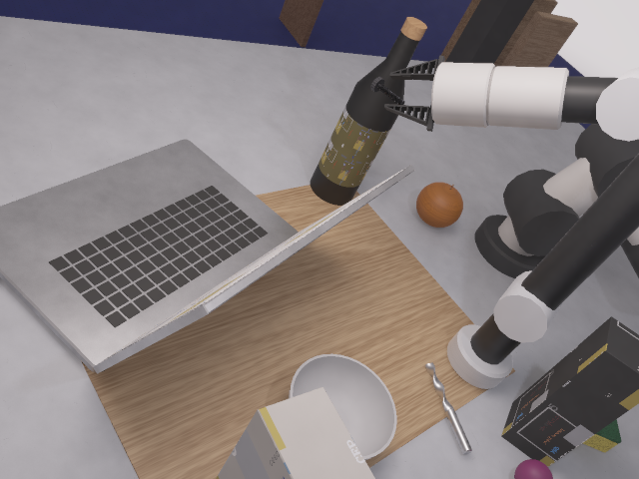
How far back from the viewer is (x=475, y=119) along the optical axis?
66.6 centimetres

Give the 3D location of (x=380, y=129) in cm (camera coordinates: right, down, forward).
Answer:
(8.9, -16.0, 84.7)

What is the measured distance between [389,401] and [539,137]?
40.23 inches

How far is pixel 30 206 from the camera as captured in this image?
0.697 metres

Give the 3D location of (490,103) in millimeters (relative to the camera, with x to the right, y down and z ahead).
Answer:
(189, -151, 648)

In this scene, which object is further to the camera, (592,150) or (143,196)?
(592,150)

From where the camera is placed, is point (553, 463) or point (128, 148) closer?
point (553, 463)

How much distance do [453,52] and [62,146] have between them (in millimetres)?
1721

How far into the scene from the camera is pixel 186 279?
2.315 feet

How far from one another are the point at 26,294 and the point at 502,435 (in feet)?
1.910

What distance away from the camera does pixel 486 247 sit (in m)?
0.987

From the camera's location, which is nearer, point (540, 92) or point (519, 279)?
point (540, 92)

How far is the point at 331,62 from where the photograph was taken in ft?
4.289

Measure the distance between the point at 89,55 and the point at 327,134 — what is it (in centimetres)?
43.0

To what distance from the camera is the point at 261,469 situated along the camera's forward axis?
40.0cm

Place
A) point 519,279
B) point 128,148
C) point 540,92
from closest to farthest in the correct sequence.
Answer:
point 540,92 → point 519,279 → point 128,148

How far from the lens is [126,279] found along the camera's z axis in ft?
2.208

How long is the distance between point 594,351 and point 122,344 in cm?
50.8

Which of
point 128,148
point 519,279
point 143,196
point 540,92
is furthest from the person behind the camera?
point 128,148

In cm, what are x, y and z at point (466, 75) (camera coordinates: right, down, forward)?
(16.5, -18.4, 65.6)

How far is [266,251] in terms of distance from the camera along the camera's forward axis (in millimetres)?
791

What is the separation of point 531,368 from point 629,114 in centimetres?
40.4

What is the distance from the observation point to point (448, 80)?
2.170 ft
